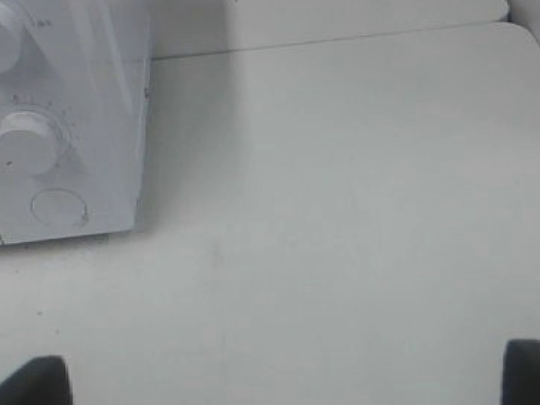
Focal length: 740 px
1. Along the optical axis, what's the offset from the spot at 89,91 to the spot at 396,209 in centimeters? A rough figure will do.
12cm
2. How far away does the spot at 64,165 sit from the point where this was shot in centimeters? A rough figure will do.
47cm
3. how far away is the spot at 242,236 from the camera in this shot
Answer in centimeters. A rough figure will do.
54cm
4. what is distance of the spot at 109,347 to the camera
Answer in centimeters. A rough figure will do.
47cm
5. does the camera sit more than 80cm from the spot at 468,180
(yes/no)
No
6. What is the depth value of the spot at 134,196 in centimeters? A rough figure will do.
52cm
